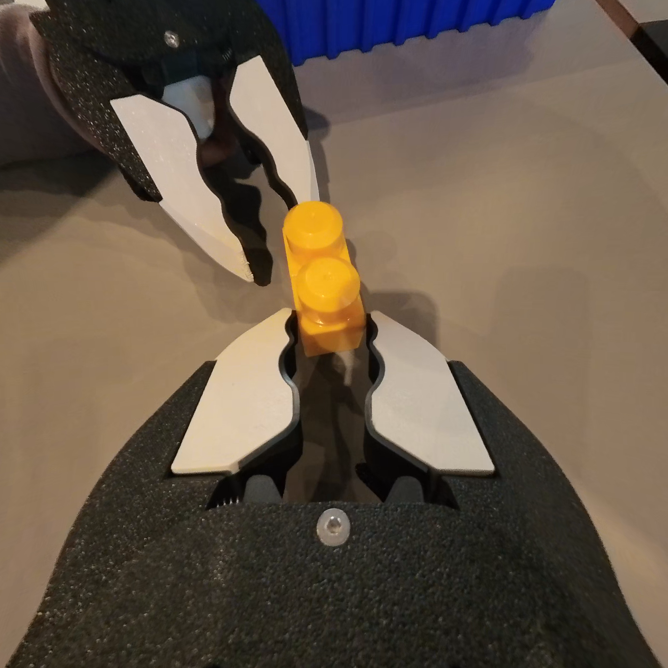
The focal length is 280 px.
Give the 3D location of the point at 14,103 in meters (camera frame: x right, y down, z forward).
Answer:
(-0.197, -0.142, 0.172)

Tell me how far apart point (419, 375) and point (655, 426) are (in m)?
0.159

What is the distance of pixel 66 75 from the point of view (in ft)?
0.367

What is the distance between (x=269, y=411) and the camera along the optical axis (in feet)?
0.246

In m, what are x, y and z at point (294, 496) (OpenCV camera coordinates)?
(-0.020, 0.081, 0.140)

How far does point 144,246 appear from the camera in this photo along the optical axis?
0.627 feet

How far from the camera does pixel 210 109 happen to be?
155 millimetres

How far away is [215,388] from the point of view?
0.269 ft

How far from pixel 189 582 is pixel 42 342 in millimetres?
203

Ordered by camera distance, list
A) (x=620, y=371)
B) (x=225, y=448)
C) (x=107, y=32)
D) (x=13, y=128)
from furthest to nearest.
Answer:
(x=13, y=128) → (x=620, y=371) → (x=107, y=32) → (x=225, y=448)

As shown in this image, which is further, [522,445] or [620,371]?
[620,371]

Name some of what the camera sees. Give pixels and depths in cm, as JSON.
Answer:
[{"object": "blue ribbed bin", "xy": [397, 29], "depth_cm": 24.6}, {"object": "block", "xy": [325, 275], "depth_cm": 11.4}]

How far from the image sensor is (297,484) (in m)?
0.142

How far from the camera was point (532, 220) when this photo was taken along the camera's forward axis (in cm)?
19.2

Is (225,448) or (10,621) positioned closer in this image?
(225,448)

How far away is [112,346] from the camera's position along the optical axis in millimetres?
168

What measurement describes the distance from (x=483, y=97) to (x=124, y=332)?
326mm

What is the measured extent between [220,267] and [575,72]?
34.0 centimetres
